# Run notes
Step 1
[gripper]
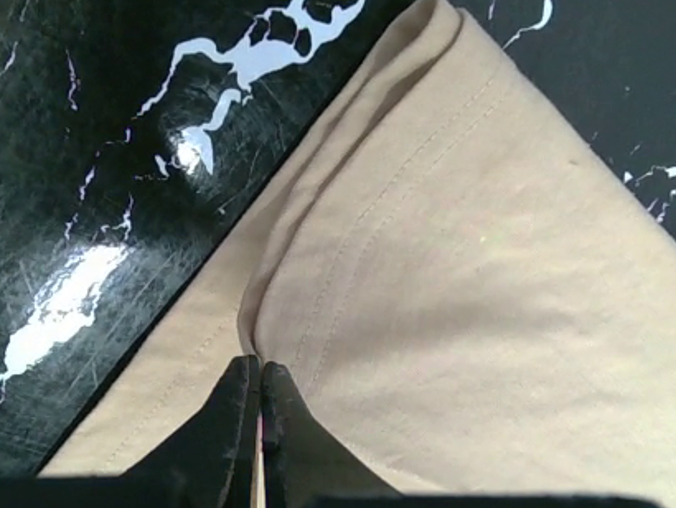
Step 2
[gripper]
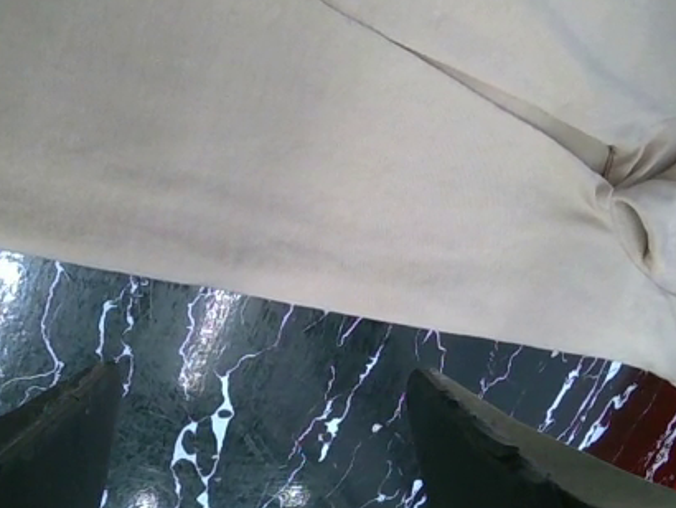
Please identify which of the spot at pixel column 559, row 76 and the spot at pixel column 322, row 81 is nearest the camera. The spot at pixel column 322, row 81, by the look of it.
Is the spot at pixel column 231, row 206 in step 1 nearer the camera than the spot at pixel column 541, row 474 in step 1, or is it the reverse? The spot at pixel column 231, row 206 in step 1.
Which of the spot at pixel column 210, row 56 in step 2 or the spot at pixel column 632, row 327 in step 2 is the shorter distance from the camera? The spot at pixel column 210, row 56 in step 2.
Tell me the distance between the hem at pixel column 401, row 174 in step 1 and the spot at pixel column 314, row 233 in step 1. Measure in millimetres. I'd say 29 millimetres.
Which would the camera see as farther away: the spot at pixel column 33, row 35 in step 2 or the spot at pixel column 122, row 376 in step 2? The spot at pixel column 122, row 376 in step 2 is the more distant one.
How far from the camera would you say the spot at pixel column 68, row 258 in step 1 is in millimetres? Somewhere near 162 millimetres.
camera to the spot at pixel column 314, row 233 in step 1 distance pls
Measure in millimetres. The depth is 180 millimetres.
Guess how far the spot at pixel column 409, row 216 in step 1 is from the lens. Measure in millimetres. The camera is 189 millimetres from the spot at pixel column 409, row 216 in step 1.
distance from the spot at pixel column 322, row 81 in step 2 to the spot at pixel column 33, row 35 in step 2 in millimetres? Roughly 99 millimetres.
